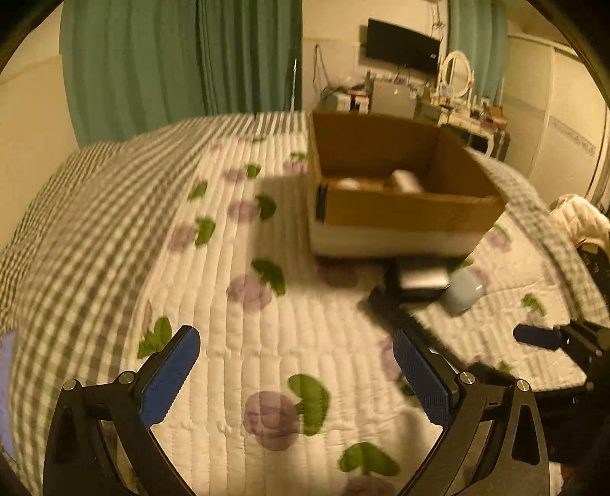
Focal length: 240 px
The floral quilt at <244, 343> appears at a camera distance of 18cm.
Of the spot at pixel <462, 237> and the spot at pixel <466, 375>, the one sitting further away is the spot at pixel <462, 237>.
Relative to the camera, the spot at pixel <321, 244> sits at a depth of 23cm.
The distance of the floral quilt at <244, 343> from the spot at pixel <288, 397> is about 6cm.
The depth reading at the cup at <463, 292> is 21cm.
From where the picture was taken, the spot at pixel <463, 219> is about 19cm away.
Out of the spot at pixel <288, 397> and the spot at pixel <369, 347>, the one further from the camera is the spot at pixel <369, 347>.
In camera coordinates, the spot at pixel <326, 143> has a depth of 32cm.
